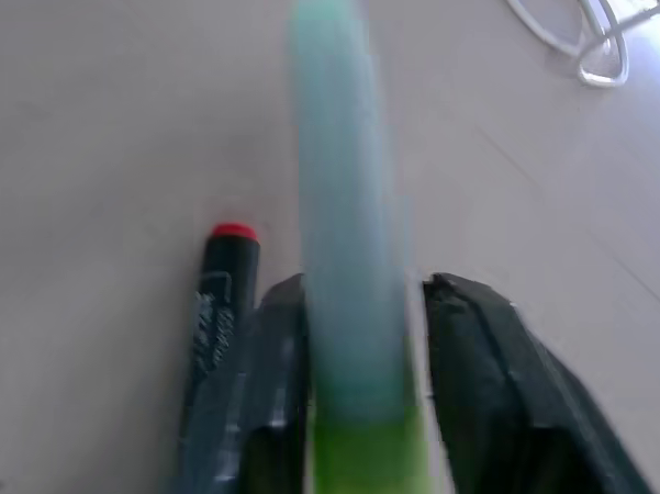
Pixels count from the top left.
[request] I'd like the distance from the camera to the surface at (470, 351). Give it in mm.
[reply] 67 mm, roughly.
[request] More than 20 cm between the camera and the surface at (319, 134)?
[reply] no
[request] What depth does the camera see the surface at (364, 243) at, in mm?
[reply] Depth: 80 mm.
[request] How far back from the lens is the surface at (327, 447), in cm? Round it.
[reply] It's 8 cm away.
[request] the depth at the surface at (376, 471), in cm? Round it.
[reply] Depth: 8 cm.
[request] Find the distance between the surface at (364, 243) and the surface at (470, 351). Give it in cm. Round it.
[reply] That's roughly 3 cm.
